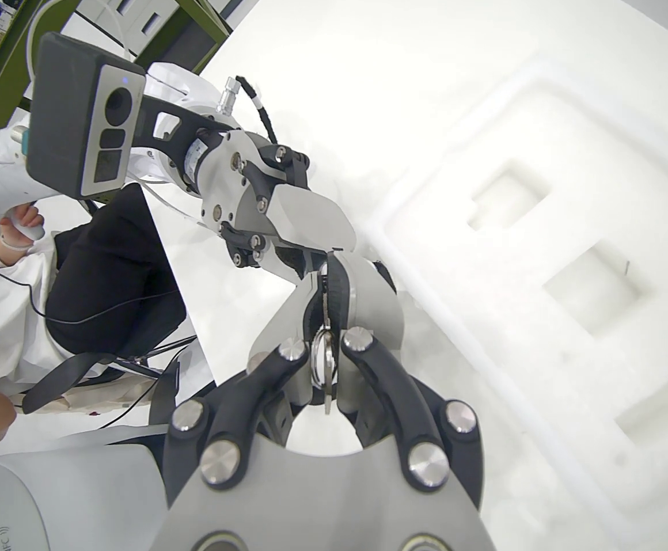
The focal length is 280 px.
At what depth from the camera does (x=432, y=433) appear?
0.063m

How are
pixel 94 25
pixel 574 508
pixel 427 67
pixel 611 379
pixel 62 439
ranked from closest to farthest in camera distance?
pixel 611 379, pixel 574 508, pixel 427 67, pixel 62 439, pixel 94 25

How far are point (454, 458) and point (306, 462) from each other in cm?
3.4

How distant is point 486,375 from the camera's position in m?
0.200

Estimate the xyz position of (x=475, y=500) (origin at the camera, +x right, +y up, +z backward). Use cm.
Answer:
(3.0, -4.8, -5.5)

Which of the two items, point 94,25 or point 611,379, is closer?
point 611,379

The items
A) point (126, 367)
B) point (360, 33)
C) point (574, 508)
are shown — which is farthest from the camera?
point (126, 367)

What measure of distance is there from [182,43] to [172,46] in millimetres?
51

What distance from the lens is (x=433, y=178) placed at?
23.3 cm

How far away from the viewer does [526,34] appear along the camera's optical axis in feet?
0.775

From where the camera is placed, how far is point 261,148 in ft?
0.539

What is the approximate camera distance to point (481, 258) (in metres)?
0.213

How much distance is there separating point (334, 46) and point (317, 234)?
32.5 cm

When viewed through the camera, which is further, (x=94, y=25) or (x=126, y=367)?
(x=94, y=25)

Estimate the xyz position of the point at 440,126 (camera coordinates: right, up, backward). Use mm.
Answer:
(104, 149, -266)

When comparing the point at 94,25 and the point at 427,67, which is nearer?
the point at 427,67

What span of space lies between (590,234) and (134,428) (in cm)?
69.9

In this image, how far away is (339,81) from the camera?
32.7 cm

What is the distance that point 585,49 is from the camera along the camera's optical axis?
0.701 ft

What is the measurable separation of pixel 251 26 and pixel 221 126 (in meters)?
0.372

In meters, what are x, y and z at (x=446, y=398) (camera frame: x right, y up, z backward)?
(0.101, -0.112, -0.247)

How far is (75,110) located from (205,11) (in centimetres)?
84.3

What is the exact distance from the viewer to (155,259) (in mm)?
544
